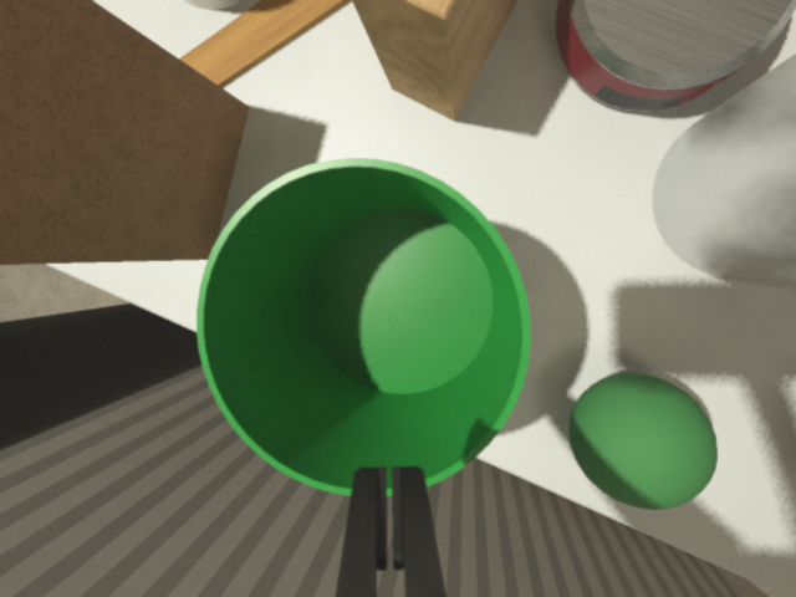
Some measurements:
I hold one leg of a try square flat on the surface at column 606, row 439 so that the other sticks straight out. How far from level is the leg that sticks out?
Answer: 42 deg
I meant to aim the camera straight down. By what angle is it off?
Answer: 11 deg
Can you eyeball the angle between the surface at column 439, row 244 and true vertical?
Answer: 90 deg
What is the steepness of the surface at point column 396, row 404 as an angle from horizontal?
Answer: 87 deg
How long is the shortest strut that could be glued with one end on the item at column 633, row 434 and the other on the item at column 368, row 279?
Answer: 0.044 m
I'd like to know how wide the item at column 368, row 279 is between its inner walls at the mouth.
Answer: 0.104 m
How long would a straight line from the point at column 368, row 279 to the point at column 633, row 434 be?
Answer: 0.136 m
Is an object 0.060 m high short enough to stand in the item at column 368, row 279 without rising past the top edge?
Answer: yes
